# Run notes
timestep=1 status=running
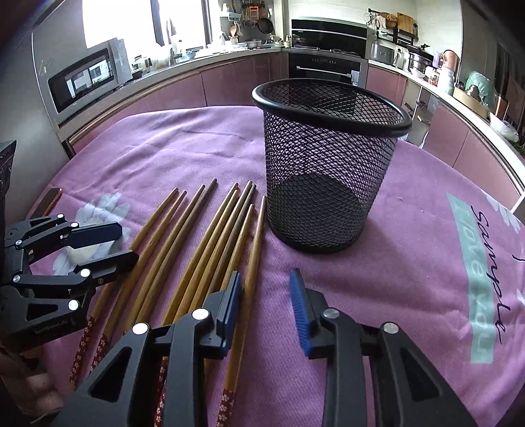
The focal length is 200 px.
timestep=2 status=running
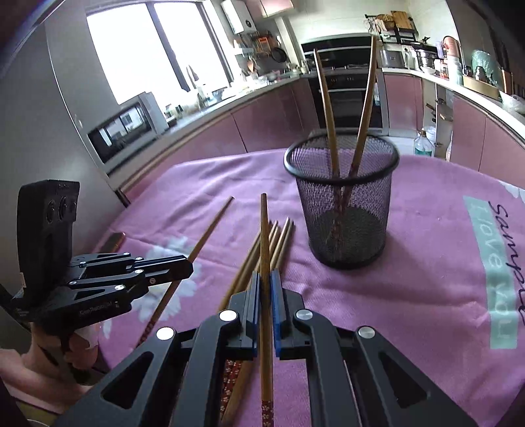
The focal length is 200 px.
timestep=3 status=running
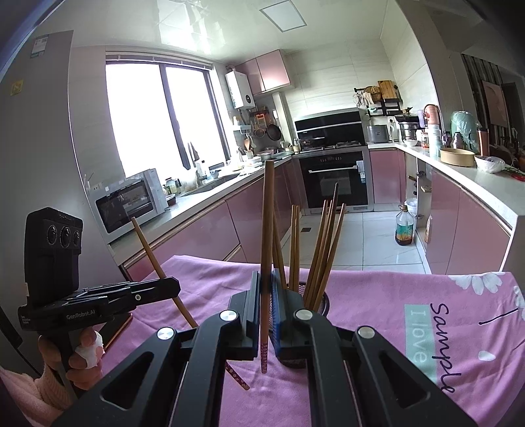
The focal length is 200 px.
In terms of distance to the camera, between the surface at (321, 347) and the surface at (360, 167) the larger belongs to the surface at (360, 167).
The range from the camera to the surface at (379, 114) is 1963 millimeters.
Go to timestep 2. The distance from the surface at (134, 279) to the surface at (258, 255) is 126 millimeters.
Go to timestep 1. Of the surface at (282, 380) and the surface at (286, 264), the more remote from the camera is the surface at (286, 264).
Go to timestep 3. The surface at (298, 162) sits 2242 millimeters from the camera.
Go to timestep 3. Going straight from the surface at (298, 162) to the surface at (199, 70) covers 1668 millimeters.
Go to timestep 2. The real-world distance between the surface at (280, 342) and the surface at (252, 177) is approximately 295 millimeters.
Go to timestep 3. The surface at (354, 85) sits 1937 millimeters from the camera.
